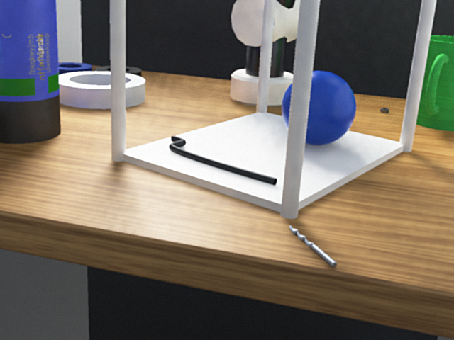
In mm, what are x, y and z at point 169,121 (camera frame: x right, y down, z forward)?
(-64, -54, 655)

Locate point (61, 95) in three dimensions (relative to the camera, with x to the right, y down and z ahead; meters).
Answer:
(-0.196, -0.089, 0.700)

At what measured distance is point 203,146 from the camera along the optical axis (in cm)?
55.1

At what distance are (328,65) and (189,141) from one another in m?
0.563

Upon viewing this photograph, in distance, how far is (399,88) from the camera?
1036 millimetres

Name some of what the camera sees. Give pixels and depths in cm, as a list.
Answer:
- ball [325,108]: 53.3 cm

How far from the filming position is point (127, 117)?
0.660 meters

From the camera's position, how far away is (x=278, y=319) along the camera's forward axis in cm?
124.6

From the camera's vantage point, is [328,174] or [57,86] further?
[57,86]

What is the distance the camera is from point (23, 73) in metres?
0.530

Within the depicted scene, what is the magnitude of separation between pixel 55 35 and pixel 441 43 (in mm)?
414

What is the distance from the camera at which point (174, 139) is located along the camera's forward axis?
554 mm

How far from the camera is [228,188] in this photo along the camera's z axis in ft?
1.491

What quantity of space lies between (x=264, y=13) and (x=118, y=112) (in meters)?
0.238

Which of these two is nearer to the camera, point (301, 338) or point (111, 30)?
point (111, 30)

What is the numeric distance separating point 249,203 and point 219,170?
58 mm

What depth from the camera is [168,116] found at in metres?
0.676

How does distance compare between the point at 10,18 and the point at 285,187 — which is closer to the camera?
the point at 285,187
